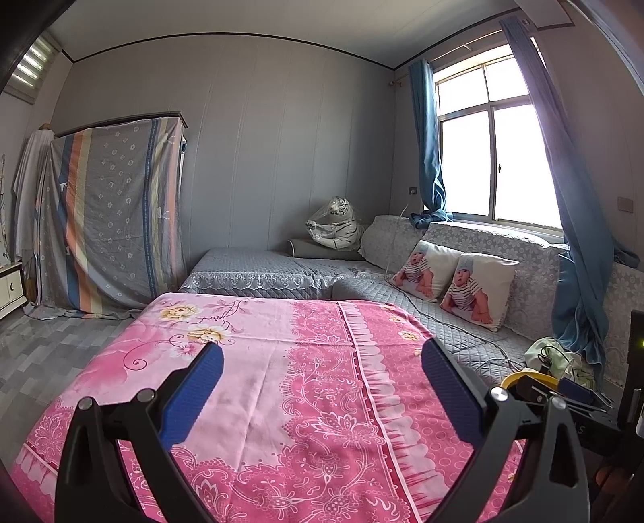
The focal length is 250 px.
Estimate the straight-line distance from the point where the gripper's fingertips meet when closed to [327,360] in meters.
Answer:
0.332

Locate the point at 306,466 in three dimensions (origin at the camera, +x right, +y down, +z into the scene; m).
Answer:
(-0.017, 0.214, 0.213)

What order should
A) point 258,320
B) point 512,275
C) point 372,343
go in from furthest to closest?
point 512,275 → point 258,320 → point 372,343

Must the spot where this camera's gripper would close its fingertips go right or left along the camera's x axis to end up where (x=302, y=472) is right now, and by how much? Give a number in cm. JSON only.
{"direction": "left", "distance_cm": 2.2}

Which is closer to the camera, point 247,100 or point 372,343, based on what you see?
point 372,343

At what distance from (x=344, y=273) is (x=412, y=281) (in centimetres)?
51.7

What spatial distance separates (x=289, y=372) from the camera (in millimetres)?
394

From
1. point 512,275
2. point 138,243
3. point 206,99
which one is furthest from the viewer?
point 206,99

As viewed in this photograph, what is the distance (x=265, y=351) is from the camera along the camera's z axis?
443 mm

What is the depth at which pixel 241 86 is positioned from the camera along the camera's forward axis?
1.916 m

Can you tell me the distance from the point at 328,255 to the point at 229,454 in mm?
2137

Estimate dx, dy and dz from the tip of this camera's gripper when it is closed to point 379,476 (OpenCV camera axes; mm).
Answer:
(62, 185, 66)

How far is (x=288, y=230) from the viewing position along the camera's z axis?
247.0cm

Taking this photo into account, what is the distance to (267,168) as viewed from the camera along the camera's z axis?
2250 millimetres

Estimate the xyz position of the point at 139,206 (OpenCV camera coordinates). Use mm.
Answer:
(-1408, -521, 1474)

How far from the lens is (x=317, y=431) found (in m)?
0.267

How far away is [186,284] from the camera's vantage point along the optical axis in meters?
1.312

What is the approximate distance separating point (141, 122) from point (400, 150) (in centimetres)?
265.1

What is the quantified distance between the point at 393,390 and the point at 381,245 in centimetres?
192.6

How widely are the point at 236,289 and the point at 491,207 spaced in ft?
6.513

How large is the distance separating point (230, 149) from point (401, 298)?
2044mm

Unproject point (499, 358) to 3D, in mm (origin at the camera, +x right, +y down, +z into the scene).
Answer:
(619, 297, 664)

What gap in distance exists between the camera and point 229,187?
217.7 centimetres

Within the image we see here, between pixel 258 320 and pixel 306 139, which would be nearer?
pixel 258 320

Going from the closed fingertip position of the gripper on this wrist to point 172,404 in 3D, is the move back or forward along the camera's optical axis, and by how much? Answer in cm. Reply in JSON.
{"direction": "back", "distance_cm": 7.1}

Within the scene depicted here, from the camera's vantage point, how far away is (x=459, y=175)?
6.265 ft

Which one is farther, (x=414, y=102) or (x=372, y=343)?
(x=414, y=102)
